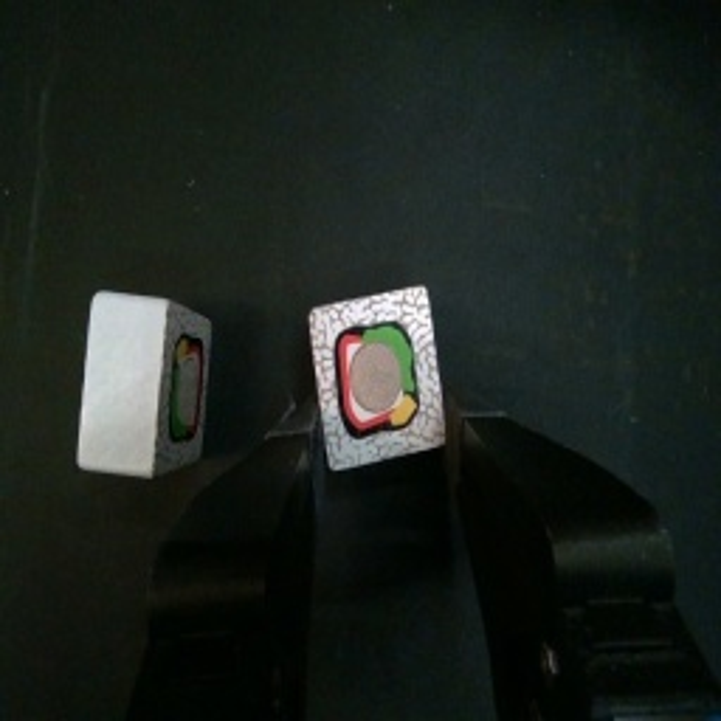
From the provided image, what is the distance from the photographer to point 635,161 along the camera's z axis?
17.3cm

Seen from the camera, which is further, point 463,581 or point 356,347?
point 463,581

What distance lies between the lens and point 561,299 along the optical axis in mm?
167

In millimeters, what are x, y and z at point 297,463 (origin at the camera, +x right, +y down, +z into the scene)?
(-15, 18, 99)

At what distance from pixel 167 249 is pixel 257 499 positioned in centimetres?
10.5

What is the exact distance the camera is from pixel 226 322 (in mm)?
160

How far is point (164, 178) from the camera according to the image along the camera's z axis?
0.537 feet

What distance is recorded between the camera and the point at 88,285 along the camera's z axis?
159mm

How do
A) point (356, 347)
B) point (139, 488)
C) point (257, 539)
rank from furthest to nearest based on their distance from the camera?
point (139, 488) → point (356, 347) → point (257, 539)

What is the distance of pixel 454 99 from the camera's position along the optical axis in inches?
6.76

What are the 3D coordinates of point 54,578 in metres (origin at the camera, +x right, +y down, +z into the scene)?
(-0.107, 0.057, 0.151)

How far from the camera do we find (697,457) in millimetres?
165

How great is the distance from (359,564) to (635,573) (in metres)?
0.10

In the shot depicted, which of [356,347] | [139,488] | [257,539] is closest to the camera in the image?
[257,539]

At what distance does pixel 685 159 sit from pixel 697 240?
0.083ft

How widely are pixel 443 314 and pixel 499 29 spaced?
3.55 inches

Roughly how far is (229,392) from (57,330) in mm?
64

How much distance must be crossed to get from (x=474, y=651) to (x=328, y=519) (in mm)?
63

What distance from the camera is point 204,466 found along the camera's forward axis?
0.16 m

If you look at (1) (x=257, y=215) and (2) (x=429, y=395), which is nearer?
(2) (x=429, y=395)

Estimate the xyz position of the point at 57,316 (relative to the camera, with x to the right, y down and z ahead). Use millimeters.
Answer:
(-110, -11, 158)

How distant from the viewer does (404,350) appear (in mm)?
132
